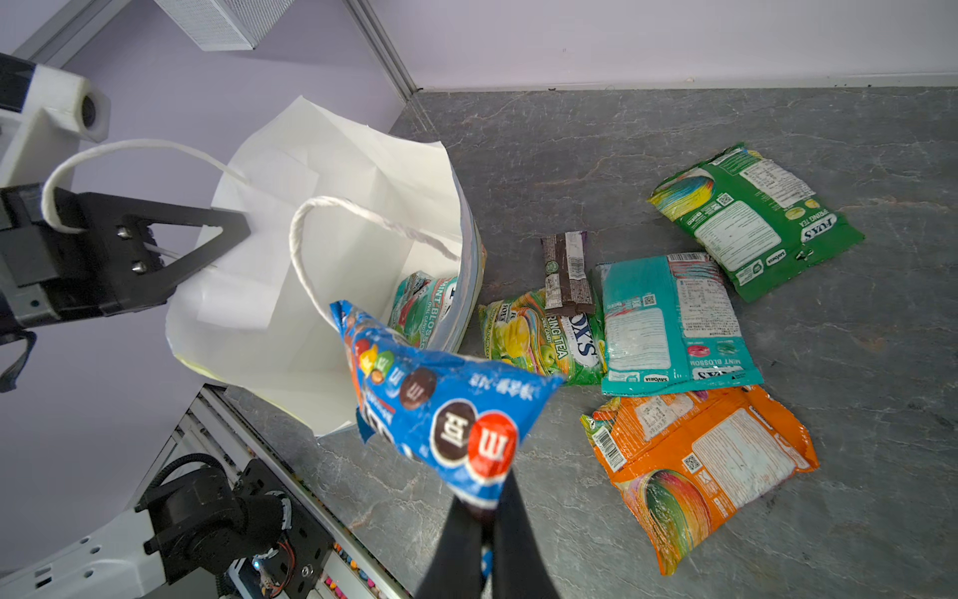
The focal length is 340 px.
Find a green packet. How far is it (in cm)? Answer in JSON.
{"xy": [750, 210], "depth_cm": 35.7}
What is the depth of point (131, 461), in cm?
56.4
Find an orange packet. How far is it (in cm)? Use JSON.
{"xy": [696, 452], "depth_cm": 29.0}
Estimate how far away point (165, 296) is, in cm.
21.9
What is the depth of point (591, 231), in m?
0.457
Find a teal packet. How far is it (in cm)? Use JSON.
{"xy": [673, 333], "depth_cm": 33.3}
